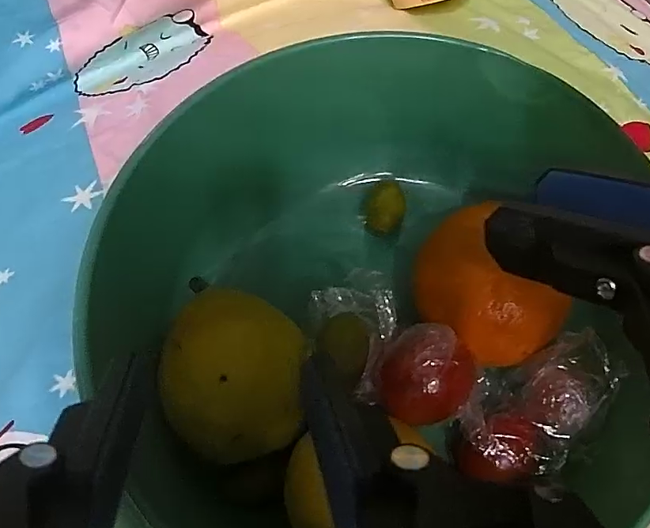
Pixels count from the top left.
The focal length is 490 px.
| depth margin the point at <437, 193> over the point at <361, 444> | 142 mm. |
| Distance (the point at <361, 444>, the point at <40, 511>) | 55 mm. |
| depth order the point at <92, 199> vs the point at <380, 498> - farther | The point at <92, 199>. |
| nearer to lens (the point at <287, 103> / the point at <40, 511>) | The point at <40, 511>. |
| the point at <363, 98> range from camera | 198 mm. |
